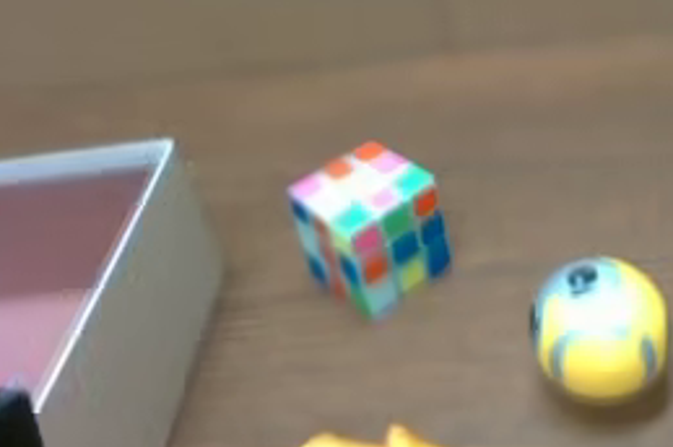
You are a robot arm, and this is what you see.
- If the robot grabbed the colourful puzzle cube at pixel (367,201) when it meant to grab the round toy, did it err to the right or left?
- left
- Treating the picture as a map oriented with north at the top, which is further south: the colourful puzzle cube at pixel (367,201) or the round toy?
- the round toy
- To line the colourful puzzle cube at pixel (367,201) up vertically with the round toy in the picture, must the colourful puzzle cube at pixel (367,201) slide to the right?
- yes
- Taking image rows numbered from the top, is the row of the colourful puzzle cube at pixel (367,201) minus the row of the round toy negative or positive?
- negative
